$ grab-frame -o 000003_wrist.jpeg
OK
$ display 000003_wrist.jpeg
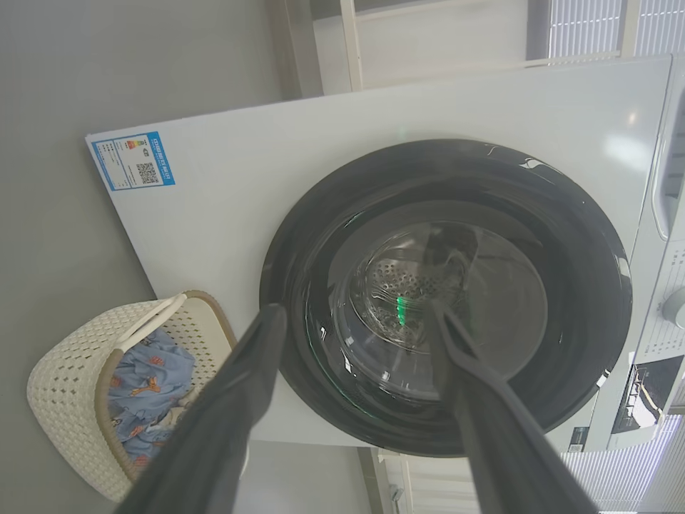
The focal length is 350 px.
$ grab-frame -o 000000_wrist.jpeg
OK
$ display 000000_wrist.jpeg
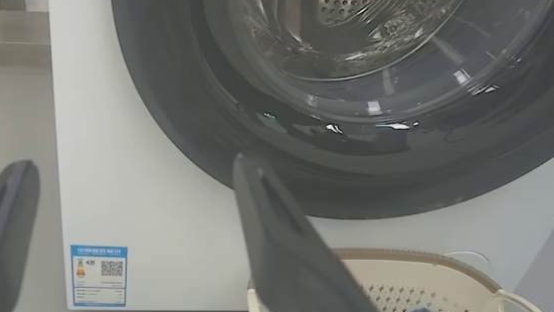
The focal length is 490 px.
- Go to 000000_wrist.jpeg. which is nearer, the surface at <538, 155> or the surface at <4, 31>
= surface at <538, 155>
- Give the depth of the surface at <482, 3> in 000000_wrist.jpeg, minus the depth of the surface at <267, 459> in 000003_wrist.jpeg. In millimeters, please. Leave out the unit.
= -427
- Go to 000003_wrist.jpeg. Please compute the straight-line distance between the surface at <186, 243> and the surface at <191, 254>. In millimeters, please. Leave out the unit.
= 18
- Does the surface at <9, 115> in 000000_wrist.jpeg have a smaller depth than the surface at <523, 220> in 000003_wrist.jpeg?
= no
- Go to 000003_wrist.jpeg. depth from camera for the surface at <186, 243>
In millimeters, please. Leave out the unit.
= 494
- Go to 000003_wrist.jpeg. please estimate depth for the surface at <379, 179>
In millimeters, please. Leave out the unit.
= 374
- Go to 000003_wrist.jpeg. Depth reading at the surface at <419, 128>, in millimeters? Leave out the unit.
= 365
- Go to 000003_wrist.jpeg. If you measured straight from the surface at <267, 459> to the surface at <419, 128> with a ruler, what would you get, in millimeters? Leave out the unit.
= 910
